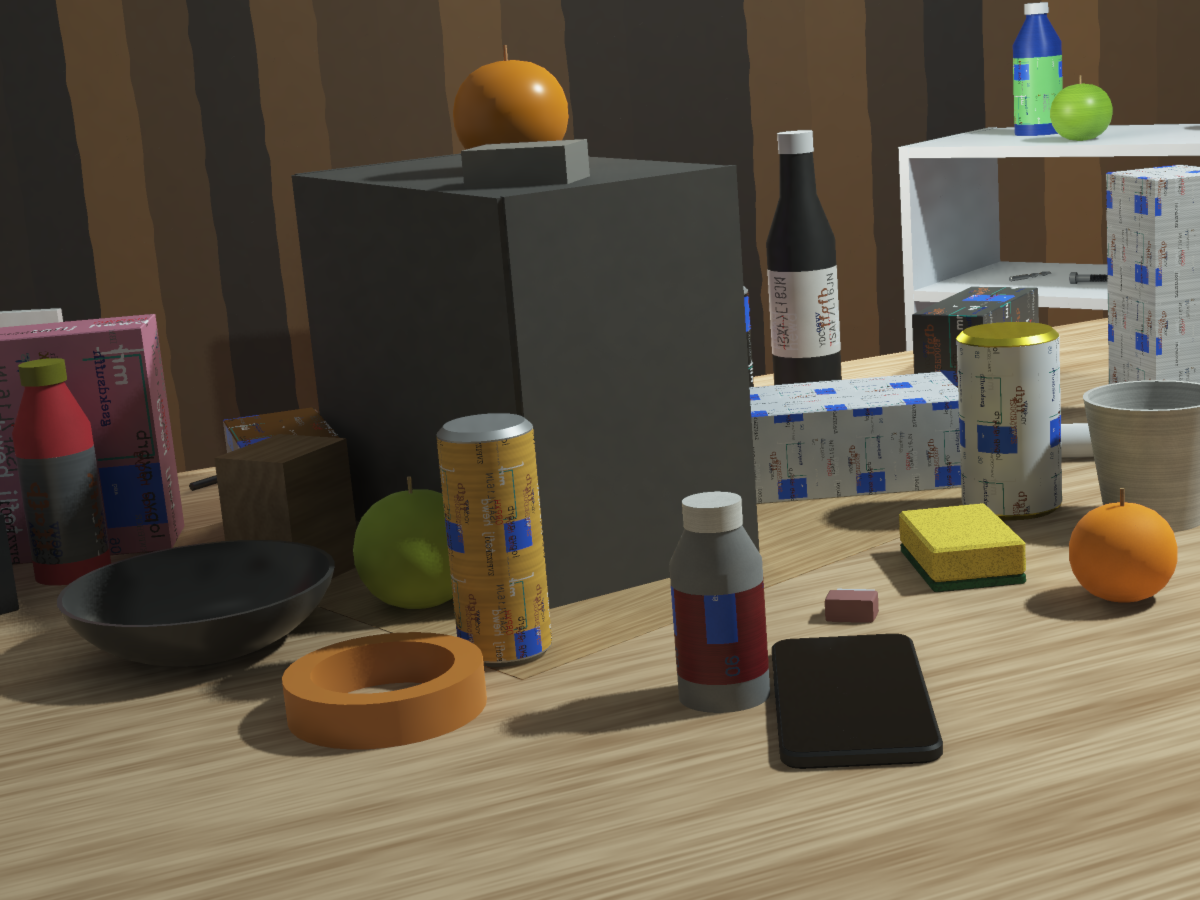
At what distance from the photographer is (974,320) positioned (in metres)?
1.527

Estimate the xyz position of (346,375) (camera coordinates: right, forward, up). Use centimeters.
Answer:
(-18.0, 129.5, 5.3)

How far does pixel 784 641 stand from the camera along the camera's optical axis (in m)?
0.995

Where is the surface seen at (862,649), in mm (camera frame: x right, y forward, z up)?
(140, 974, -106)

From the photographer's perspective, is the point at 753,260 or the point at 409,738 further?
the point at 753,260

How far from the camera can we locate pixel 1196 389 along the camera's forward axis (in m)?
1.186

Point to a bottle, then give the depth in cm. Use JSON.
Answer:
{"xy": [802, 272], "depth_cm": 156.6}

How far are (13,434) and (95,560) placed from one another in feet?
0.330

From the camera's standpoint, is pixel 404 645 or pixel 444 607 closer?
pixel 404 645

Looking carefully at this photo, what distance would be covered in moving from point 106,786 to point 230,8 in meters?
3.204

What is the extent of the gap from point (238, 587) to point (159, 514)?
17.0 centimetres

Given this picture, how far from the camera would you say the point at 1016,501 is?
3.929 feet

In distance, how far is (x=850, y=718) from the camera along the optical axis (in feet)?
2.901

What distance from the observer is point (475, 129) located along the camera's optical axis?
1191 mm

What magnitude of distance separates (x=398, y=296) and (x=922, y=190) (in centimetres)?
134.6

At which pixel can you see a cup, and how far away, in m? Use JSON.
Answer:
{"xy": [1148, 446], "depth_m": 1.135}

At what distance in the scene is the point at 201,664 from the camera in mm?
1047

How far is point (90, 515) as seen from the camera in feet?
4.050

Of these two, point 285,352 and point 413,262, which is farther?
point 285,352
